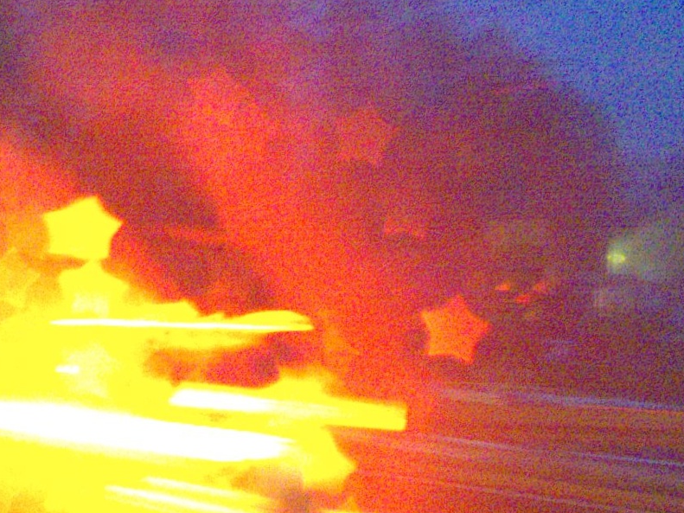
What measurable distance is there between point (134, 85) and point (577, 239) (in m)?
52.9

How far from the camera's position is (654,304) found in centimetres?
7549

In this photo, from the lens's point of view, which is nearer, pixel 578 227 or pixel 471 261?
pixel 471 261

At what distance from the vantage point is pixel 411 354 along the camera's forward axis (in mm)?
26267

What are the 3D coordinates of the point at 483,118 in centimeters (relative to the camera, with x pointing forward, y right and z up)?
(2199, 320, 319)

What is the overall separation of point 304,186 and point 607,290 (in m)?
36.4

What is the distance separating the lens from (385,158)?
2381 cm

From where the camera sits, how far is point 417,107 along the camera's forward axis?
75.8 ft

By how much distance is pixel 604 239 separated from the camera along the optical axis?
6366 centimetres

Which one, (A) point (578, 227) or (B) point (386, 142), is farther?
(A) point (578, 227)

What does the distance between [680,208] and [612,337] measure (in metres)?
11.6

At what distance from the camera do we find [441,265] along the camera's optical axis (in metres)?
24.7

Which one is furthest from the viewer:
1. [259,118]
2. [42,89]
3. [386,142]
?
[259,118]

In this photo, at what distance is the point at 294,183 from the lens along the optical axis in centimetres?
2421

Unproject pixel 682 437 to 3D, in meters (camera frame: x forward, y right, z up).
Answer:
(7.16, 2.46, -1.32)

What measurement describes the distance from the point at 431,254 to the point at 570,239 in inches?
1076

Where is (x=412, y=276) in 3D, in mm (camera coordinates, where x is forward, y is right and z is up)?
(24788, 1785, -539)

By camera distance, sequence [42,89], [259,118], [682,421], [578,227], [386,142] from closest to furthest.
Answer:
[42,89]
[682,421]
[386,142]
[259,118]
[578,227]

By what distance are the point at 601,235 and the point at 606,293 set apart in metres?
3.66

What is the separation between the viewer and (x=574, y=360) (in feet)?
226

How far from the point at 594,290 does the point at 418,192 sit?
3623 cm

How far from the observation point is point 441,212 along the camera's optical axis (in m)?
24.9

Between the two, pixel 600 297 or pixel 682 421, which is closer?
pixel 682 421
